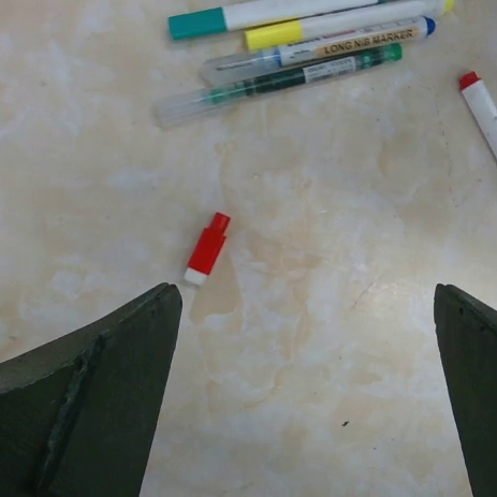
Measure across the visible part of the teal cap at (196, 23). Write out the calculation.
Physical size ~ 3.0 cm
Opposite edges: (168, 29), (223, 19)
Apparent size = sqrt((223 - 168)**2 + (29 - 19)**2) = 56 px
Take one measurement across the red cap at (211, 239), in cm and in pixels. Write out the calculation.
Physical size ~ 3.3 cm
Opposite edges: (197, 270), (223, 215)
Apparent size = sqrt((223 - 197)**2 + (270 - 215)**2) = 61 px
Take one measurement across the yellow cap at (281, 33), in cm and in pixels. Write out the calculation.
Physical size ~ 3.2 cm
Opposite edges: (246, 41), (302, 29)
Apparent size = sqrt((302 - 246)**2 + (41 - 29)**2) = 57 px
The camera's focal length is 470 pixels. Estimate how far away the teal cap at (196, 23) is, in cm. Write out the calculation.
Depth = focal length * physical size / apparent size = 470 * 3.0 / 56 = 25.2 cm
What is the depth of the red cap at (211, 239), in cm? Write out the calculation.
Depth = focal length * physical size / apparent size = 470 * 3.3 / 61 = 25.4 cm
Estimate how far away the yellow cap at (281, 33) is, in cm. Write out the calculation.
Depth = focal length * physical size / apparent size = 470 * 3.2 / 57 = 26.4 cm
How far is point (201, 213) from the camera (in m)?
0.259
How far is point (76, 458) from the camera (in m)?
0.084
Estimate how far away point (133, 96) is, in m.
0.254
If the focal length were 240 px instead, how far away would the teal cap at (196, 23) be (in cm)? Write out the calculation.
Depth = focal length * physical size / apparent size = 240 * 3.0 / 56 = 12.9 cm
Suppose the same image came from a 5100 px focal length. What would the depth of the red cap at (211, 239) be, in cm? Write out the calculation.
Depth = focal length * physical size / apparent size = 5100 * 3.3 / 61 = 275.9 cm
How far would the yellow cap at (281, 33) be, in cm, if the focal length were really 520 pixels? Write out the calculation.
Depth = focal length * physical size / apparent size = 520 * 3.2 / 57 = 29.2 cm
